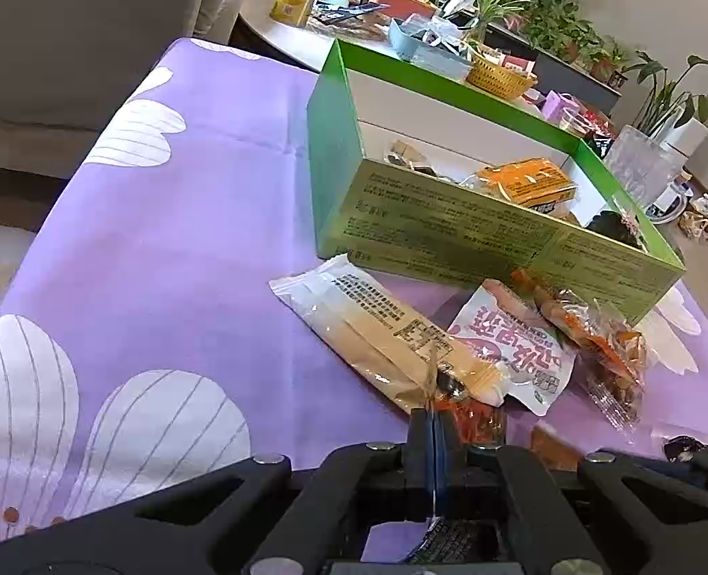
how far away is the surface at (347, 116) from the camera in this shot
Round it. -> 29 centimetres
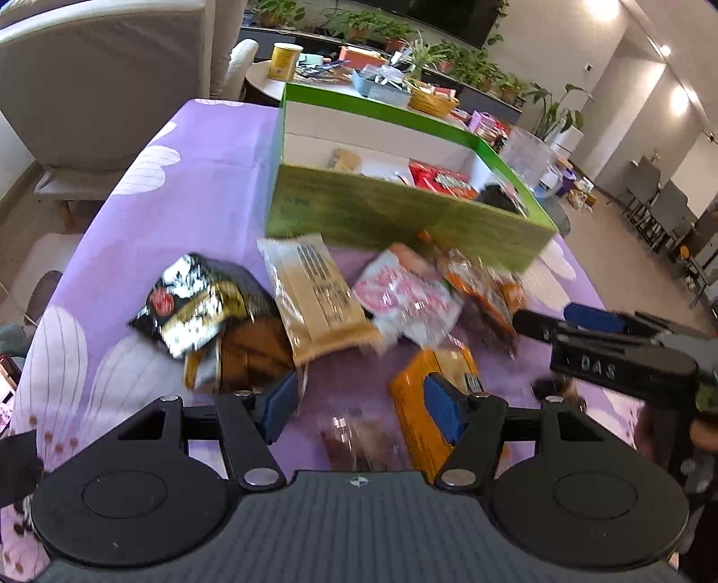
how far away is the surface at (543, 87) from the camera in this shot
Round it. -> 234 centimetres
